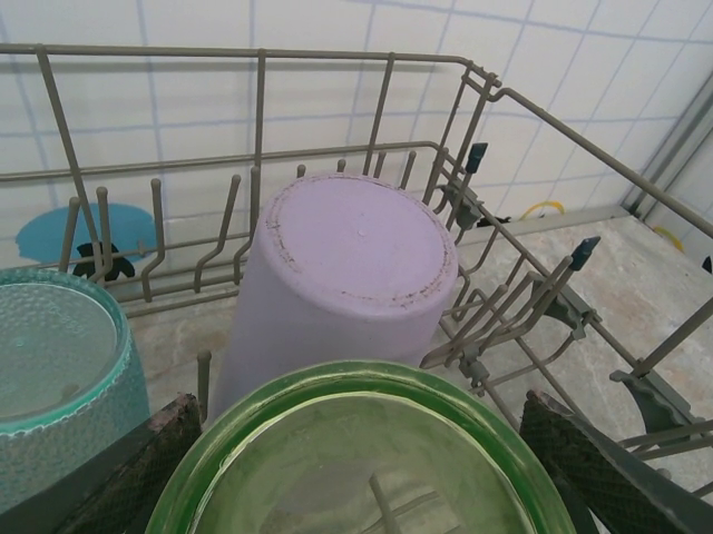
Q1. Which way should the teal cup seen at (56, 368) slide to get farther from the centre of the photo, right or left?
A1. left

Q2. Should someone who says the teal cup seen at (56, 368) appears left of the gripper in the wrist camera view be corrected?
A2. no

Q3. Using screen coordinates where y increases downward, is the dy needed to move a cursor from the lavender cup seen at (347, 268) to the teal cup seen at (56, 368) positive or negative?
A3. positive

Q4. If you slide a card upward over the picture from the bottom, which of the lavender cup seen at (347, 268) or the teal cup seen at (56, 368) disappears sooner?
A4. the teal cup

